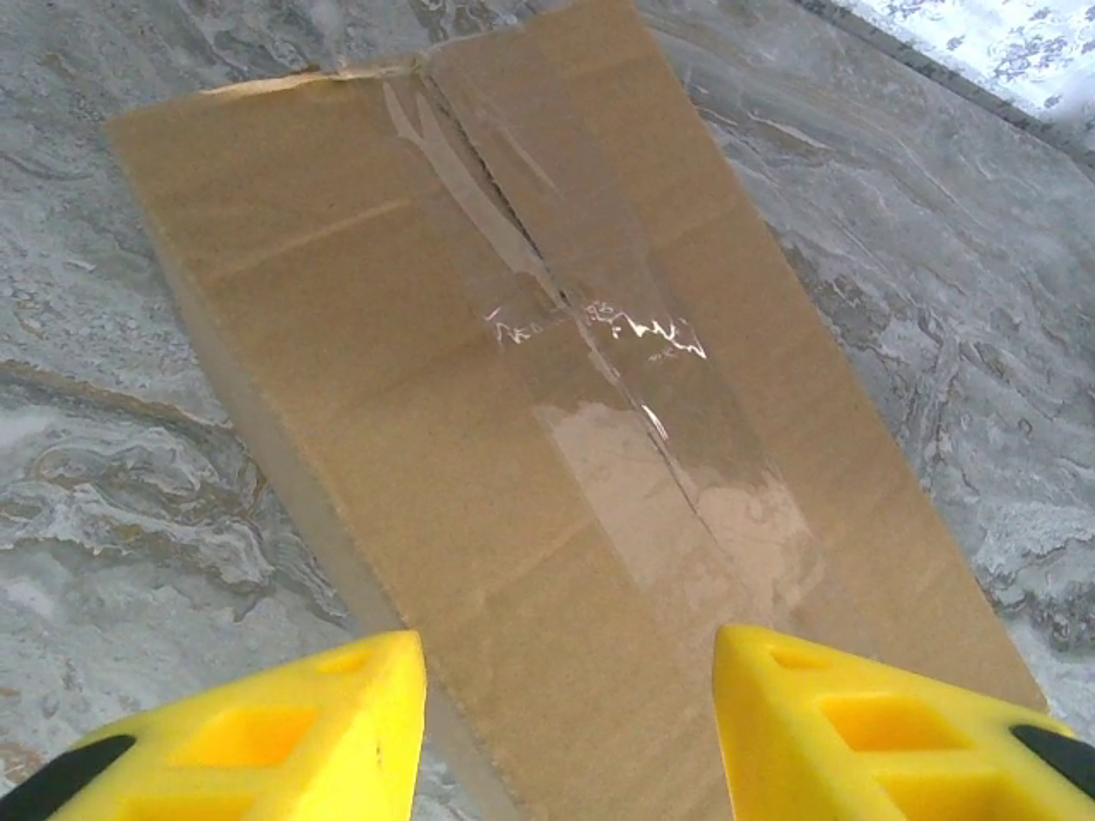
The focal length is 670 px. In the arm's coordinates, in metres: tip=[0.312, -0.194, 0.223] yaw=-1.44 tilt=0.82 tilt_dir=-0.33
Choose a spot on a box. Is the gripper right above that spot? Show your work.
Box: pixel (534, 380)
Where the gripper would land: (479, 645)
Gap right in the picture ≈ 0.010 m
Gap up in the picture ≈ 0.053 m
Picture right, in the arm's axes = (cos(yaw), sin(yaw)) = (cos(-1.44), sin(-1.44)) = (0.130, -0.991)
Picture up, in the arm's axes = (-sin(yaw), cos(yaw)) = (0.991, 0.130)
Move = gap right · picture right + gap up · picture up = 0.010 · (0.130, -0.991) + 0.053 · (0.991, 0.130) = (0.054, -0.003) m
New position = tip + move = (0.312, -0.194) + (0.054, -0.003) = (0.366, -0.197) m
Length of the move = √(0.054² + (-0.003)²) = 0.054 m
Lined up (within 0.02 m)? 0.054 ≥ 0.02, so no
